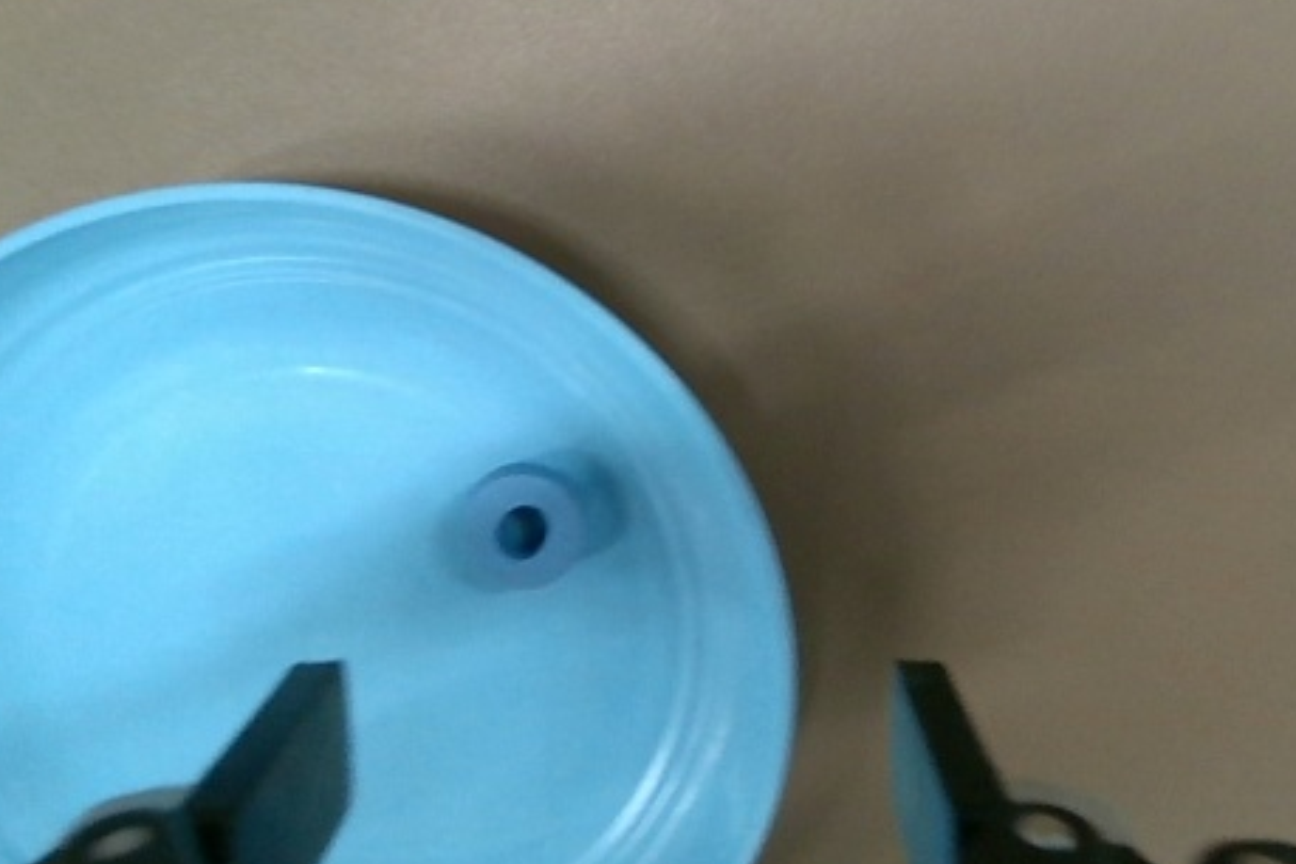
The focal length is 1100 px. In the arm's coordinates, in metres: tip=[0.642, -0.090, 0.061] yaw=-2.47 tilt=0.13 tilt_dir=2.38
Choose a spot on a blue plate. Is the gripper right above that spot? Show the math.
Blue plate: pixel (117, 441)
Spot straight below the gripper: (633, 531)
Gap right in the image ≈ -0.104 m
Gap up in the image ≈ 0.020 m
Image right, in the arm's axes = (cos(yaw), sin(yaw)) = (cos(-2.47), sin(-2.47)) = (-0.783, -0.622)
Image up, in the arm's axes = (-sin(yaw), cos(yaw)) = (0.622, -0.783)
Move = gap right × image right + gap up × image up = -0.104 × (-0.783, -0.622) + 0.020 × (0.622, -0.783) = (0.094, 0.049) m
New position = tip + move = (0.642, -0.090) + (0.094, 0.049) = (0.736, -0.041) m
Length of the move = √(0.094² + 0.049²) = 0.106 m
Lined up (within 0.02 m)? 0.106 ≥ 0.02, so no
